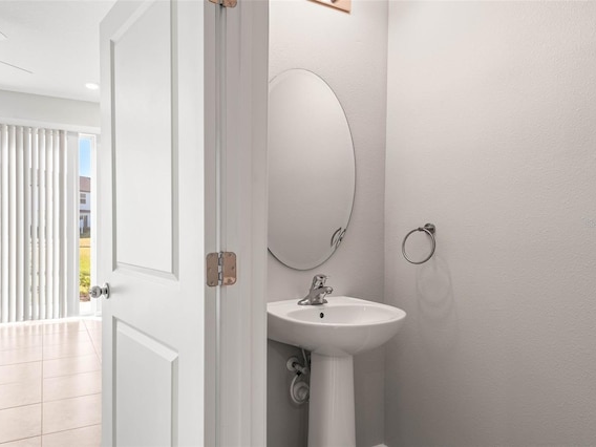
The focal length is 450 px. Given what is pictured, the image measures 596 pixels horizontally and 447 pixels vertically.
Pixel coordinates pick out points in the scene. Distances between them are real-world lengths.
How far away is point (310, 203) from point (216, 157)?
3.11ft

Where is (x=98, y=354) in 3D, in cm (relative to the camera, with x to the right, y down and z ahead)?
(-176, 115, 390)

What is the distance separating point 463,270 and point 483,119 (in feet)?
2.02

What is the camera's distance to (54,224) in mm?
5276

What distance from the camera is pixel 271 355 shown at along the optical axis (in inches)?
74.9

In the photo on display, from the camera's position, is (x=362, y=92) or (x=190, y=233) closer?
(x=190, y=233)

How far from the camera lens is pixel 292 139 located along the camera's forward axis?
1.96 meters

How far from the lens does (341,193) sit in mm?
2099

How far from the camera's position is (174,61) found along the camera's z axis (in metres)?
1.24

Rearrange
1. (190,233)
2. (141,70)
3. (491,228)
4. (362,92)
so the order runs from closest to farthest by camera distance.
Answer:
1. (190,233)
2. (141,70)
3. (491,228)
4. (362,92)

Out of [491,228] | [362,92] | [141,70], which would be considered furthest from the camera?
[362,92]

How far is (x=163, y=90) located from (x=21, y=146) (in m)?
4.72

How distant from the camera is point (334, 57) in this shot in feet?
6.83

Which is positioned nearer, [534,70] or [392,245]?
[534,70]

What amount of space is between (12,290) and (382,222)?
4.65 metres

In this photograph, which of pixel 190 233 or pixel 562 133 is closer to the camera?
pixel 190 233

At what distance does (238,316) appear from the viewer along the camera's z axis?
44.9 inches

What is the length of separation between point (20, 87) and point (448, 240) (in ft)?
15.5

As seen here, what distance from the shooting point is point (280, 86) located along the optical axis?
1.91 m

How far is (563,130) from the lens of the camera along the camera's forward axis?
5.06 feet

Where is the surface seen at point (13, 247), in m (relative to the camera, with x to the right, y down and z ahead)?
(-3.23, 0.27, 5.02)

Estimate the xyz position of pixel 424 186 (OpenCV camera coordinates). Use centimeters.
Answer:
(57, -17, 205)

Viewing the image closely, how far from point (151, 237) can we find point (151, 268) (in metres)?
0.10
